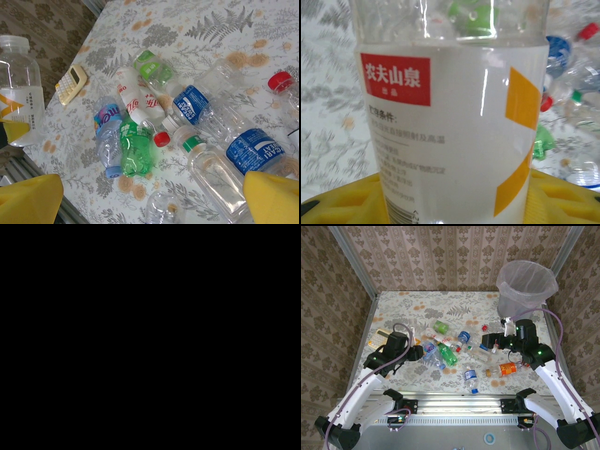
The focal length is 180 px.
Given 6 cm, is the white-labelled bottle at (450,117) nearer the camera than that?
yes

How far into the scene is the spot at pixel (373,189), counting from the camera?
about 7.2 cm

Which object lies further away from the lens, the spot at pixel (550,177) or the spot at pixel (399,168)?
the spot at pixel (550,177)

Say which is nearer to the lens: the spot at pixel (495,157) or the spot at pixel (313,123).
the spot at pixel (495,157)

Report the depth value at the spot at pixel (547,38).
about 30.1 cm

How far is the spot at pixel (555,61) from me, looking through this camera?
about 29.1 cm

Please estimate how far the white-labelled bottle at (450,117) lies from the spot at pixel (550,177).
about 6.2 cm

How much is the distance from the spot at pixel (373,189) to the spot at pixel (495,157)?
about 5.2 cm

